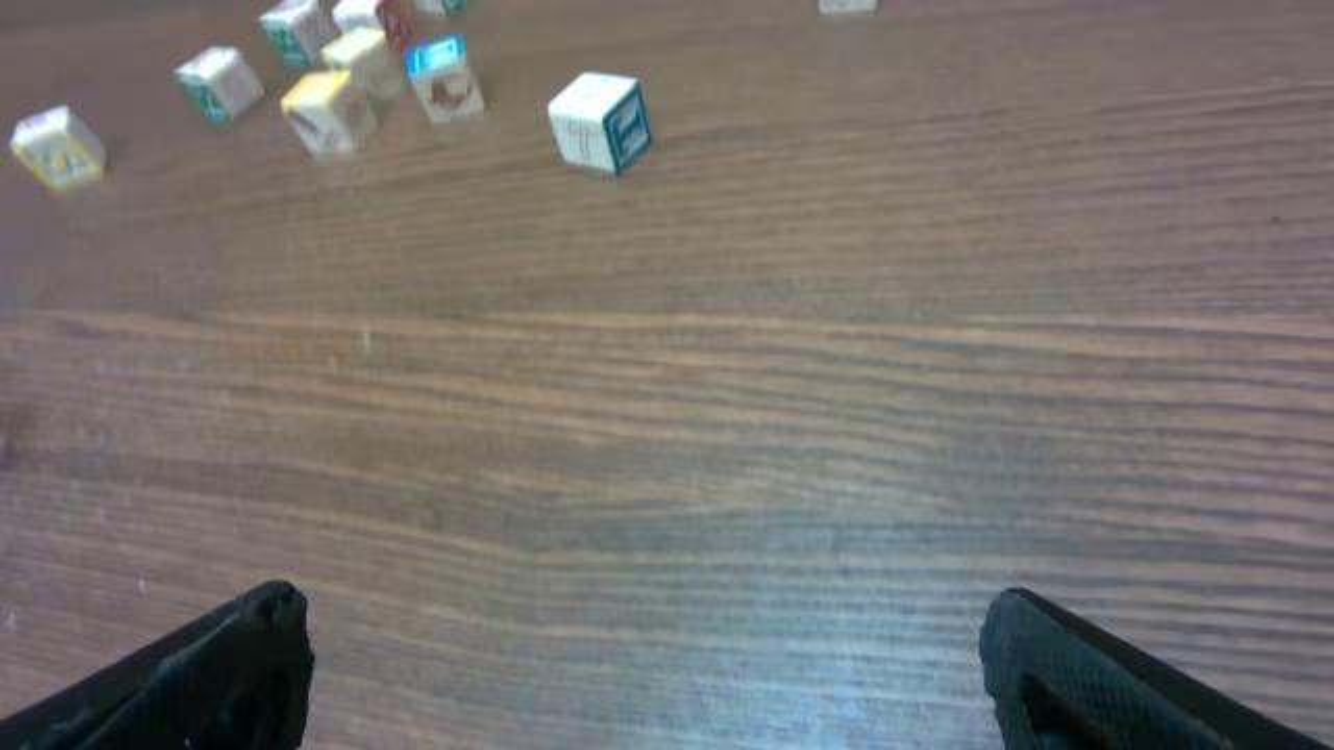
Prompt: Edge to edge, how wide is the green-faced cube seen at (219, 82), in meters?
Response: 0.038 meters

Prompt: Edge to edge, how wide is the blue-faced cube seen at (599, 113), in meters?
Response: 0.042 meters

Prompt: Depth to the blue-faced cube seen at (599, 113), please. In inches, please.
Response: 11.1 inches

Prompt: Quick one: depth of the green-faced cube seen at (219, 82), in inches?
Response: 15.9 inches

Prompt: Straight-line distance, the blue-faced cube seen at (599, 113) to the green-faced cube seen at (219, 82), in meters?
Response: 0.278 meters

